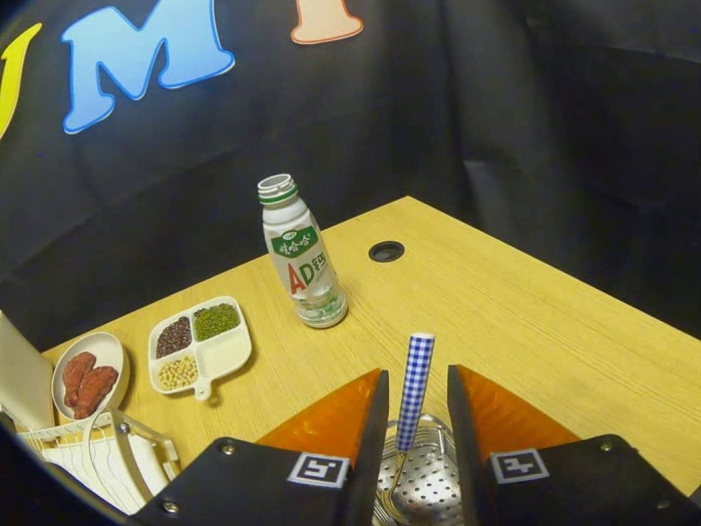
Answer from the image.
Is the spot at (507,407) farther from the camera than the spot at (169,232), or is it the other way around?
The spot at (169,232).
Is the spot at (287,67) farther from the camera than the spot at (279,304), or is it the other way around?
The spot at (287,67).
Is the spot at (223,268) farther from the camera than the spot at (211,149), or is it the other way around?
The spot at (223,268).
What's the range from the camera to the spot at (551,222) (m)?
Approximately 0.663 metres.
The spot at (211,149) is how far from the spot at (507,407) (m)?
Approximately 0.638 metres.
